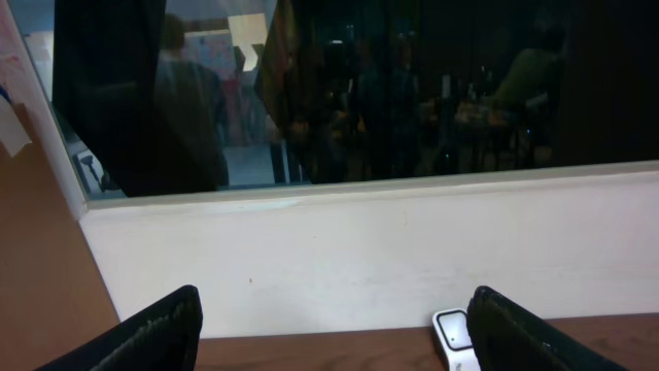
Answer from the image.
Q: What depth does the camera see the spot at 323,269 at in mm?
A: ~765 mm
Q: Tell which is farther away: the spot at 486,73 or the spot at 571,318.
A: The spot at 571,318
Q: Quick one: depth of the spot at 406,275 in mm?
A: ~770 mm
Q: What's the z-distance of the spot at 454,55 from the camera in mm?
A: ~637 mm
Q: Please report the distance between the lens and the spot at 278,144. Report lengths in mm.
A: ~702 mm
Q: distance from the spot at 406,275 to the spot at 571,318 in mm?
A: ~443 mm
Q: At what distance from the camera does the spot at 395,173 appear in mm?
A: ~728 mm
